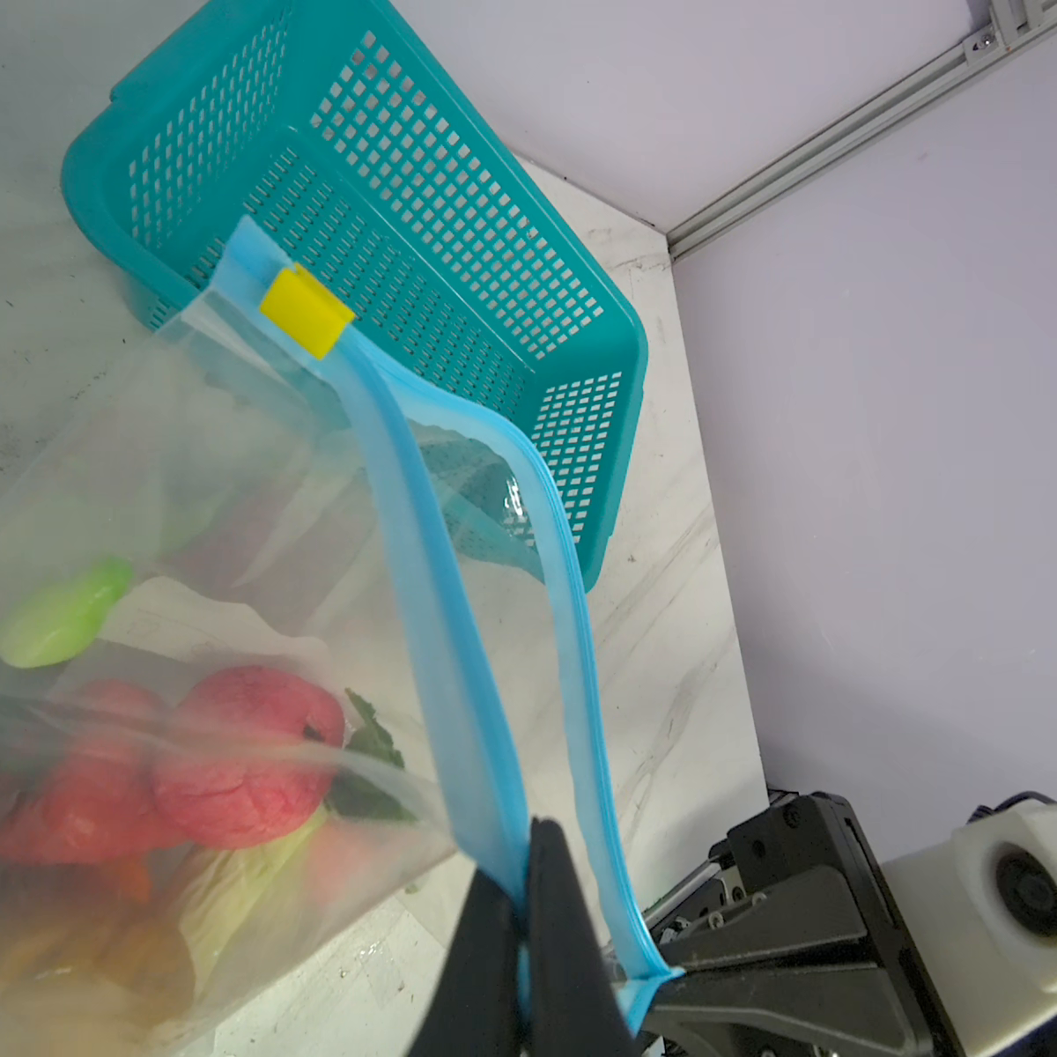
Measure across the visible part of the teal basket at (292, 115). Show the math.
Real size ≈ 37.3 cm
Edges: (124, 78), (641, 386)
Size in pixels = √((641 − 124)² + (386 − 78)²) = 602 px
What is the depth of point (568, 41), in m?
0.530
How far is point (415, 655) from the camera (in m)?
0.090
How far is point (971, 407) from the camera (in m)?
0.628
